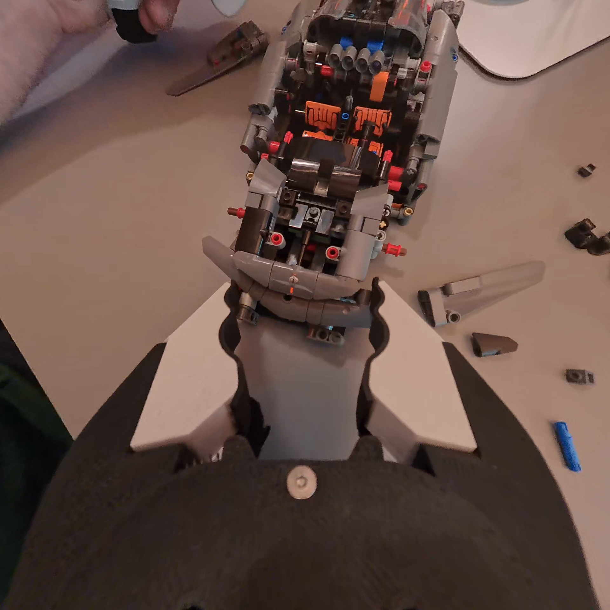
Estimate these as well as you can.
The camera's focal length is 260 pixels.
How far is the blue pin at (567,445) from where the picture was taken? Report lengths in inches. 5.4 inches.
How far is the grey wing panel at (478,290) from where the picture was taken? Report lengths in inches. 6.4 inches.
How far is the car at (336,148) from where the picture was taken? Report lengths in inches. 5.7 inches.
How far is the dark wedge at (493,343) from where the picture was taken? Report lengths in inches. 5.9 inches.
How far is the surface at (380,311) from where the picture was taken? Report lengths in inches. 4.1 inches.
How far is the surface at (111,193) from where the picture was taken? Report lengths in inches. 7.8 inches.
